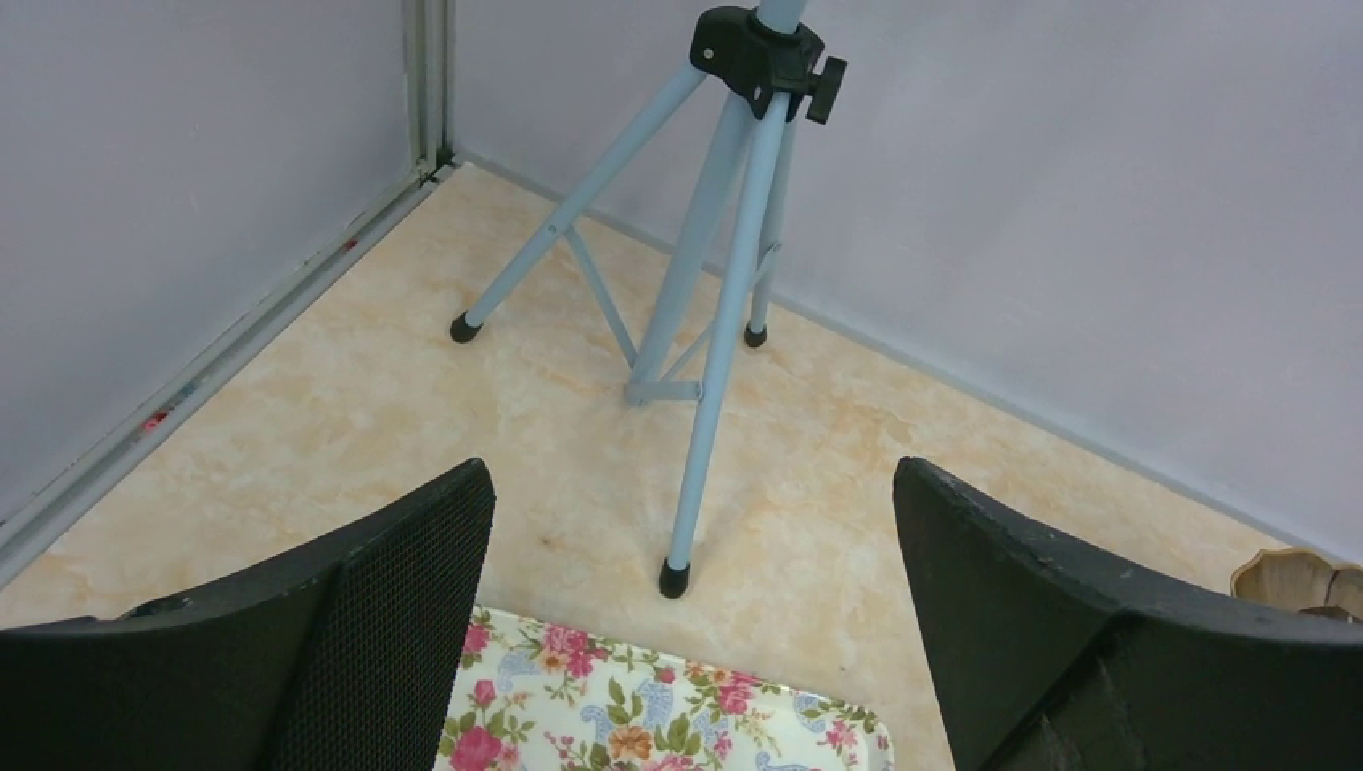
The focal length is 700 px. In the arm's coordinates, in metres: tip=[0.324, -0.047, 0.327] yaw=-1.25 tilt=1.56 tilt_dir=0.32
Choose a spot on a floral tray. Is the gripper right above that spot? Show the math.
Floral tray: pixel (569, 699)
Where the gripper would land: (525, 767)
Error right in the picture ≈ 0.020 m
Error up in the picture ≈ 0.037 m
Picture right, in the arm's axes = (cos(yaw), sin(yaw)) = (cos(-1.25), sin(-1.25)) = (0.315, -0.949)
Picture up, in the arm's axes = (-sin(yaw), cos(yaw)) = (0.949, 0.315)
Move = error right × picture right + error up × picture up = 0.020 × (0.315, -0.949) + 0.037 × (0.949, 0.315) = (0.041, -0.007) m
New position = tip + move = (0.324, -0.047) + (0.041, -0.007) = (0.365, -0.054) m
Length of the move = √(0.041² + (-0.007)²) = 0.042 m
Lined up (within 0.02 m)? 0.042 ≥ 0.02, so no
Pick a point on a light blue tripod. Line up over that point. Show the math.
Light blue tripod: pixel (754, 47)
Where the gripper would land: (525, 767)
Error right in the picture ≈ 0.028 m
Error up in the picture ≈ 0.223 m
Picture right, in the arm's axes = (cos(yaw), sin(yaw)) = (cos(-1.25), sin(-1.25)) = (0.315, -0.949)
Picture up, in the arm's axes = (-sin(yaw), cos(yaw)) = (0.949, 0.315)
Move = error right × picture right + error up × picture up = 0.028 × (0.315, -0.949) + 0.223 × (0.949, 0.315) = (0.220, 0.044) m
New position = tip + move = (0.324, -0.047) + (0.220, 0.044) = (0.544, -0.003) m
Length of the move = √(0.220² + 0.044²) = 0.224 m
Lined up to begin with (within 0.02 m)? 0.224 ≥ 0.02, so no
